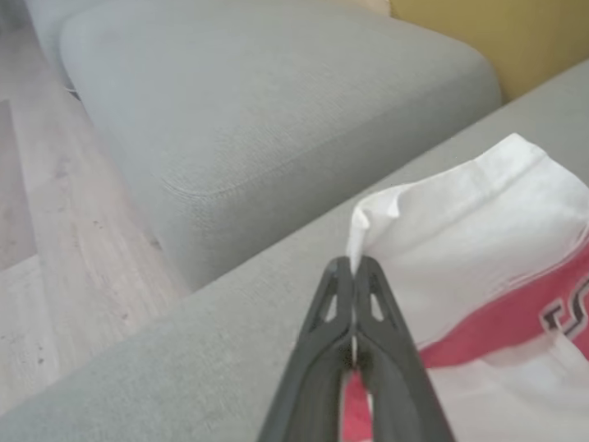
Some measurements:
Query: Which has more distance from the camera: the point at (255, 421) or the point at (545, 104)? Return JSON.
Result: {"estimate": "point at (545, 104)"}
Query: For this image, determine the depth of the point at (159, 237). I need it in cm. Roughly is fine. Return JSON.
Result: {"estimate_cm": 58}
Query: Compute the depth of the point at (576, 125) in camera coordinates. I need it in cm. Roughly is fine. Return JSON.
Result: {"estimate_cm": 36}
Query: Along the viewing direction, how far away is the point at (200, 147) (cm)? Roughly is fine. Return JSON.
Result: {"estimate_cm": 53}
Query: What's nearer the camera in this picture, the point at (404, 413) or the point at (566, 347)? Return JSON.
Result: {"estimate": "point at (404, 413)"}
